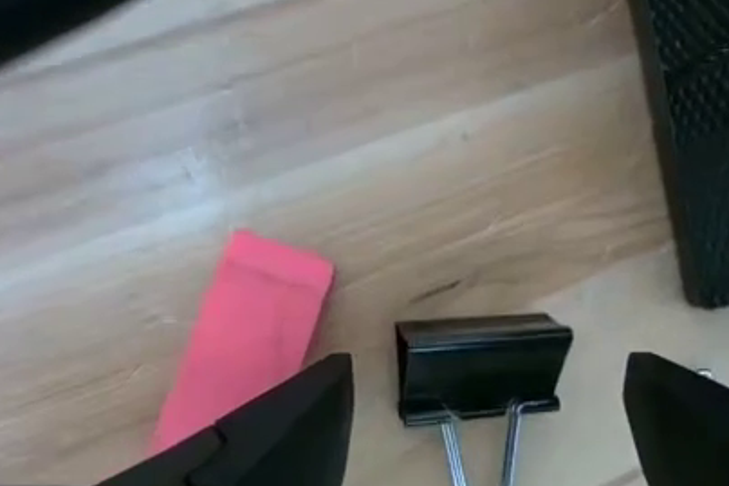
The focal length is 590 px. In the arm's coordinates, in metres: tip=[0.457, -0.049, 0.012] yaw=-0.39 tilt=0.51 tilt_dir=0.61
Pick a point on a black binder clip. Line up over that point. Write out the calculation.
Black binder clip: at (482, 369)
Spot straight below the gripper: (489, 380)
Offset right in the image ≈ -0.001 m
Offset up in the image ≈ 0.003 m
Image right, in the arm's axes = (cos(yaw), sin(yaw)) = (cos(-0.39), sin(-0.39)) = (0.925, -0.380)
Image up, in the arm's axes = (-sin(yaw), cos(yaw)) = (0.380, 0.925)
Move = offset right * image right + offset up * image up = -0.001 * (0.925, -0.380) + 0.003 * (0.380, 0.925) = (0.000, 0.003) m
New position = tip + move = (0.457, -0.049) + (0.000, 0.003) = (0.457, -0.046) m
Distance to move = sqrt(0.000^2 + 0.003^2) = 0.003 m
Already lined up (within 0.02 m)? 0.003 < 0.02, so yes
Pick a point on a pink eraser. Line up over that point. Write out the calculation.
Pink eraser: at (248, 333)
Spot straight below the gripper: (489, 380)
Offset right in the image ≈ -0.044 m
Offset up in the image ≈ 0.010 m
Image right, in the arm's axes = (cos(yaw), sin(yaw)) = (cos(-0.39), sin(-0.39)) = (0.925, -0.380)
Image up, in the arm's axes = (-sin(yaw), cos(yaw)) = (0.380, 0.925)
Move = offset right * image right + offset up * image up = -0.044 * (0.925, -0.380) + 0.010 * (0.380, 0.925) = (-0.037, 0.026) m
New position = tip + move = (0.457, -0.049) + (-0.037, 0.026) = (0.420, -0.023) m
Distance to move = sqrt((-0.037)^2 + 0.026^2) = 0.045 m
Already lined up (within 0.02 m)? 0.045 >= 0.02, so no
